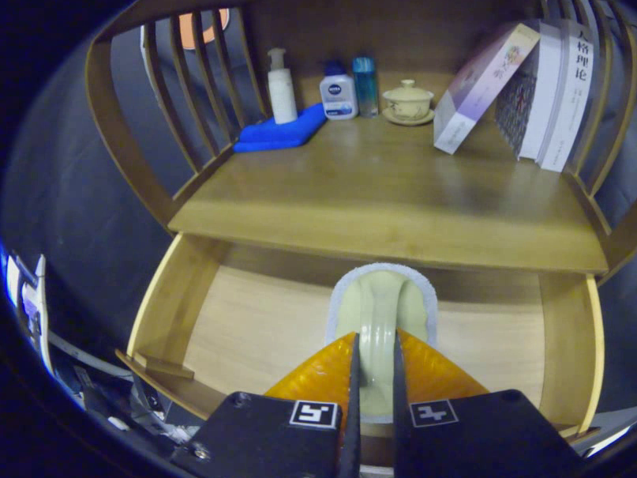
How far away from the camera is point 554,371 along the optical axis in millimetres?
145

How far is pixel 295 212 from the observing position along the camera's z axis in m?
0.267

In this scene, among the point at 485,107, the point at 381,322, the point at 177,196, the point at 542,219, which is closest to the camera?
the point at 381,322

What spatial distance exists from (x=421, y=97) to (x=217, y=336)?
508 mm

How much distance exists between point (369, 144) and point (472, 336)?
0.328m

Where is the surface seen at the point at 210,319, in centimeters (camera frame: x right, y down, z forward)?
(-17.2, 13.7, 34.3)

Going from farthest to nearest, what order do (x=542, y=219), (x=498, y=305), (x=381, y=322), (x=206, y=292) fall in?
(x=206, y=292) → (x=498, y=305) → (x=542, y=219) → (x=381, y=322)

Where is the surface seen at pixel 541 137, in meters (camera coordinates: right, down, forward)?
(0.275, -0.154, 0.205)

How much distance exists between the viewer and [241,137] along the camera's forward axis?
15.99 inches

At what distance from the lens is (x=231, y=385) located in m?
0.269

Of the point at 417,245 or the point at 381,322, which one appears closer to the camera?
the point at 381,322

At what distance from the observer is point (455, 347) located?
233 millimetres

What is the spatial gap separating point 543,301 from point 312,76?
1.893ft

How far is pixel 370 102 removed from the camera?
386 mm

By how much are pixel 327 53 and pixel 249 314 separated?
0.509 meters

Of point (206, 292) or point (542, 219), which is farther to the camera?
point (206, 292)

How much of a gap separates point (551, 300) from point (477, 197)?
180mm

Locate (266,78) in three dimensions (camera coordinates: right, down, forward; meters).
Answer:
(-0.135, -0.371, 0.416)

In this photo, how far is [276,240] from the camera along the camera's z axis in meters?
0.247

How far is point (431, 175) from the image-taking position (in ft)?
0.860

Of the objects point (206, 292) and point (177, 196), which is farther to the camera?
point (206, 292)

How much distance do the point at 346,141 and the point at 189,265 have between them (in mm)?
314

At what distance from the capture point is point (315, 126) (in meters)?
0.402
